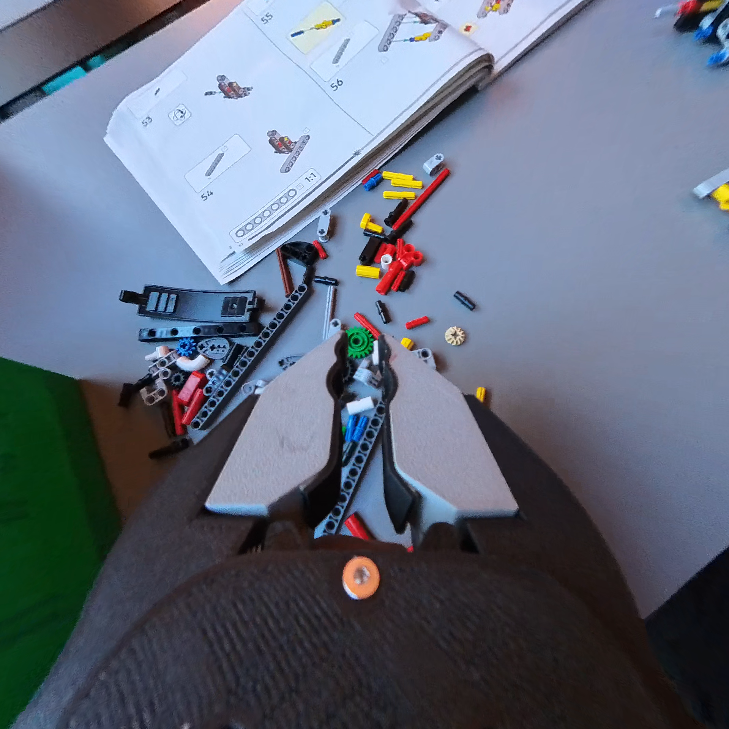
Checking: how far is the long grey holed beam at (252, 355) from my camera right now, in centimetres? ~20.9 cm.
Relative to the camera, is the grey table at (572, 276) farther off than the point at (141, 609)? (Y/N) Y.
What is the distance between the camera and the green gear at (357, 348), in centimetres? ~20.2 cm.
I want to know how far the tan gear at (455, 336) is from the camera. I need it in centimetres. ~20.3 cm.
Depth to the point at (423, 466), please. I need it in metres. ~0.073 m.
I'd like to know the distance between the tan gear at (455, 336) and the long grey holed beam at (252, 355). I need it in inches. ~5.4 in.
